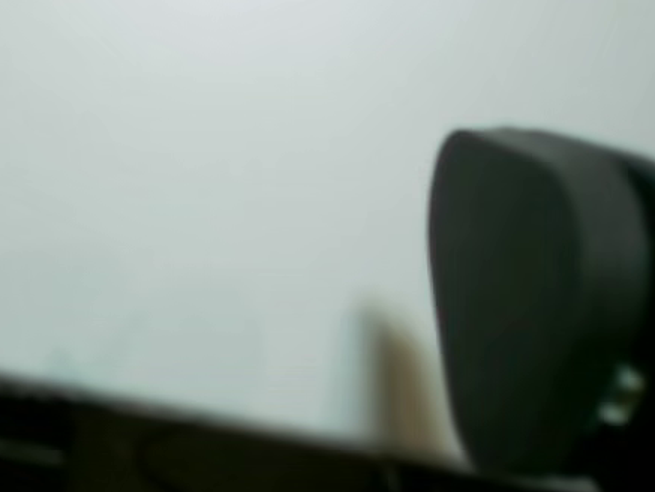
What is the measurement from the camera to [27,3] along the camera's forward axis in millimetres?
142

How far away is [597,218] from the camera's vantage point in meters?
0.072

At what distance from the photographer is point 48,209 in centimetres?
14.4

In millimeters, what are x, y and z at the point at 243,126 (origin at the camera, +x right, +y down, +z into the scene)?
(-16, -22, 148)

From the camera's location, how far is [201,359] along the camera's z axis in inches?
5.83

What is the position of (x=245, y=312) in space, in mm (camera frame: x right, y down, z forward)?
(-16, 12, 149)

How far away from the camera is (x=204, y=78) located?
0.481 feet

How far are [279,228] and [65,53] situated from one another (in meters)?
0.051

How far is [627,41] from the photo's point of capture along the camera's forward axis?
15.5 cm

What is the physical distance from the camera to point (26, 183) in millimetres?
143

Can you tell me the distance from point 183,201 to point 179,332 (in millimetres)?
24

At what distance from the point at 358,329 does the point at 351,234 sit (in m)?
0.017

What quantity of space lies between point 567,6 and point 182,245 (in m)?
0.080

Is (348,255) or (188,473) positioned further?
(188,473)

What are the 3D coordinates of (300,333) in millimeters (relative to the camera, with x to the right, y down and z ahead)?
(-6, 16, 150)

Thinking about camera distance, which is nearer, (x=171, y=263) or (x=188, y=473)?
(x=171, y=263)

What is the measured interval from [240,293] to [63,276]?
0.033 metres

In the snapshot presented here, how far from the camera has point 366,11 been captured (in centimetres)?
15.0

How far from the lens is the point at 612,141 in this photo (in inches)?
6.13

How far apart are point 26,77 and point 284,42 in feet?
0.157
